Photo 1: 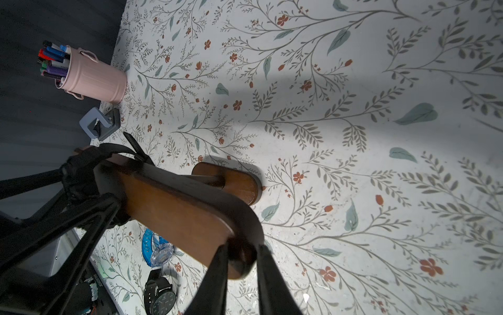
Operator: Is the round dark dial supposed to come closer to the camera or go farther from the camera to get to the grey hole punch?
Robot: Farther.
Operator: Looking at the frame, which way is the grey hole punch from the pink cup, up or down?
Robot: Down.
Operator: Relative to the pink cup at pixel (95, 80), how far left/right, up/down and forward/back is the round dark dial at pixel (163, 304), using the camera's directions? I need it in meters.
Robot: Right: 0.217m, then down: 0.399m, then back: 0.121m.
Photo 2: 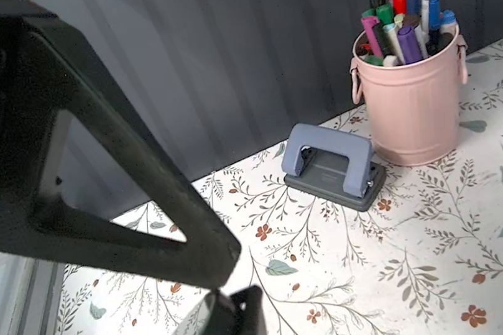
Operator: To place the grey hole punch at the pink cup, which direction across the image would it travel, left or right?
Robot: Right.
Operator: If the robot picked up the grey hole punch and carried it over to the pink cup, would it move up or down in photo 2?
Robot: Up.
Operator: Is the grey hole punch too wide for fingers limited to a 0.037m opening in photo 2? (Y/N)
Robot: Y.
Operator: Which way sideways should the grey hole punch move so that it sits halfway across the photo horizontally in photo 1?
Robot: Right.
